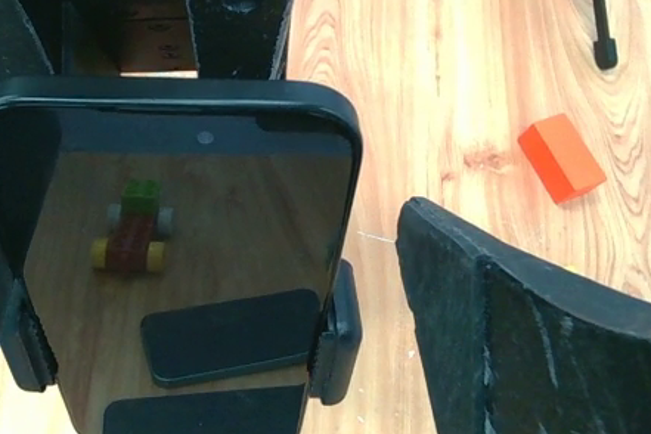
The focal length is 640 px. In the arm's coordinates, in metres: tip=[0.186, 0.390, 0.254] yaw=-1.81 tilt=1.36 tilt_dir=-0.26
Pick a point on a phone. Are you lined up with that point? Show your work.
Phone: pixel (171, 183)
Going straight down, the gripper lands at: (207, 205)
Offset right in the picture ≈ -0.008 m
Offset up in the picture ≈ -0.007 m (measured in the arm's xy plane; from this camera angle, the point appears above the landing spot)
Picture right, in the arm's axes = (cos(yaw), sin(yaw)) = (cos(-1.81), sin(-1.81)) = (-0.237, -0.972)
Picture up, in the arm's axes = (-sin(yaw), cos(yaw)) = (0.972, -0.237)
Move = offset right * picture right + offset up * picture up = -0.008 * (-0.237, -0.972) + (-0.007) * (0.972, -0.237) = (-0.005, 0.009) m
New position = tip + move = (0.186, 0.390) + (-0.005, 0.009) = (0.181, 0.399) m
Distance to move = sqrt((-0.005)^2 + 0.009^2) = 0.010 m
Lined up (within 0.02 m)? 0.010 < 0.02, so yes
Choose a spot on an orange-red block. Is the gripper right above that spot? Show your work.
Orange-red block: pixel (567, 169)
Going straight down, the gripper lands at: (207, 205)
Offset right in the picture ≈ 0.233 m
Offset up in the picture ≈ 0.109 m
Picture right, in the arm's axes = (cos(yaw), sin(yaw)) = (cos(-1.81), sin(-1.81)) = (-0.237, -0.972)
Picture up, in the arm's axes = (-sin(yaw), cos(yaw)) = (0.972, -0.237)
Move = offset right * picture right + offset up * picture up = 0.233 * (-0.237, -0.972) + 0.109 * (0.972, -0.237) = (0.051, -0.252) m
New position = tip + move = (0.186, 0.390) + (0.051, -0.252) = (0.237, 0.138) m
Distance to move = sqrt(0.051^2 + (-0.252)^2) = 0.257 m
Lined up (within 0.02 m)? 0.257 >= 0.02, so no
